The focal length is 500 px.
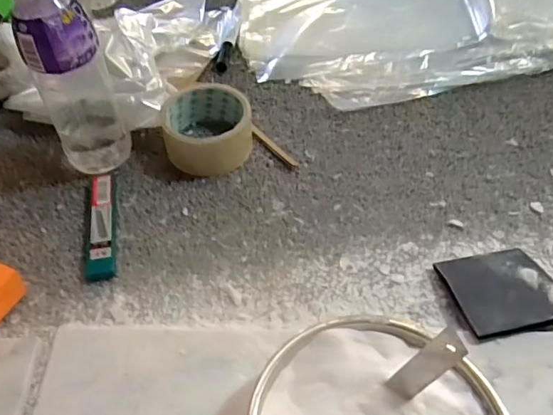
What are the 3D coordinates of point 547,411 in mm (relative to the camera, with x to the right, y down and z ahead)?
(180, 136, 346)

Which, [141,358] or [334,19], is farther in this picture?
[334,19]

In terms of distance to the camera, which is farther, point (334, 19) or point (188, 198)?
point (334, 19)

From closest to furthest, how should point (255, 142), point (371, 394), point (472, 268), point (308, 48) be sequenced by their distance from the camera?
point (371, 394) → point (472, 268) → point (255, 142) → point (308, 48)

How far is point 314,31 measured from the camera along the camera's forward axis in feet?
2.130

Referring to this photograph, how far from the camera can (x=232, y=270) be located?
428mm

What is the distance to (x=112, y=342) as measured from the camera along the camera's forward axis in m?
0.378

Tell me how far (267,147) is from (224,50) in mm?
175

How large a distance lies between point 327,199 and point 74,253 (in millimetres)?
237

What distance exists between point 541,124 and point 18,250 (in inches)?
21.23

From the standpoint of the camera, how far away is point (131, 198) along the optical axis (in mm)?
477

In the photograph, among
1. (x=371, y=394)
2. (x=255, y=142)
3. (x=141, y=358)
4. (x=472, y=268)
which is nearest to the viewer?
(x=371, y=394)

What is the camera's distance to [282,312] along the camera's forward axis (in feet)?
1.316

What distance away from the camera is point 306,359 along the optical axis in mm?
325

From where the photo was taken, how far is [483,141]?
0.534 m

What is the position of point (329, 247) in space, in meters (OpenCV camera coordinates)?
(0.046, 0.035, 0.444)

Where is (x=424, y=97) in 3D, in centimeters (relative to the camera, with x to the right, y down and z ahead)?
(16.5, -12.3, 57.5)

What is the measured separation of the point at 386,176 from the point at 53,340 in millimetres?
333

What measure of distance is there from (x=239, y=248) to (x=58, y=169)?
21.5cm

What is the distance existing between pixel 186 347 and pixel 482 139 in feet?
1.211

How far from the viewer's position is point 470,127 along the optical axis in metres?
0.548

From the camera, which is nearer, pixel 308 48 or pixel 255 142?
pixel 255 142

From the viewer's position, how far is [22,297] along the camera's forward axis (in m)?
0.403
